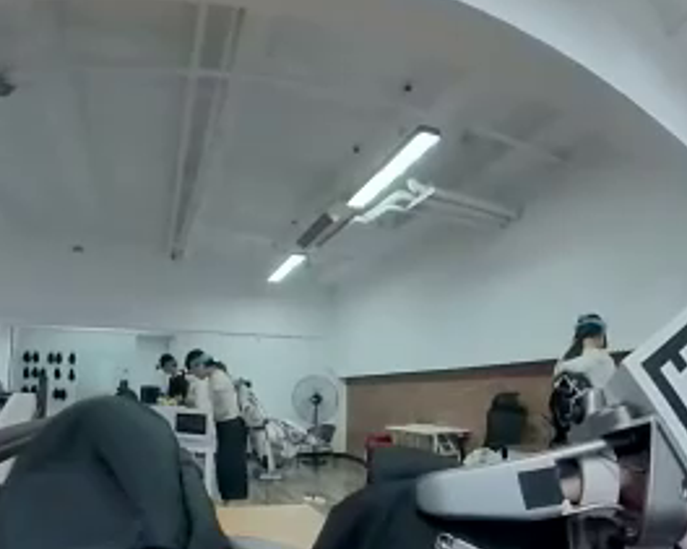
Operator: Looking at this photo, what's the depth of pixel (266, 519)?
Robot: 109.9 centimeters
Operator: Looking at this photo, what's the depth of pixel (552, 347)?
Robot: 371.9 centimeters
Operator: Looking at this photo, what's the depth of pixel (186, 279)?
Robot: 561.0 centimeters
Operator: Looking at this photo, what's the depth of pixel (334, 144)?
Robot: 400.1 centimeters
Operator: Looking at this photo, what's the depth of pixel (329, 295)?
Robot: 667.8 centimeters
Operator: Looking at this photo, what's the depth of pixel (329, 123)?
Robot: 369.0 centimeters
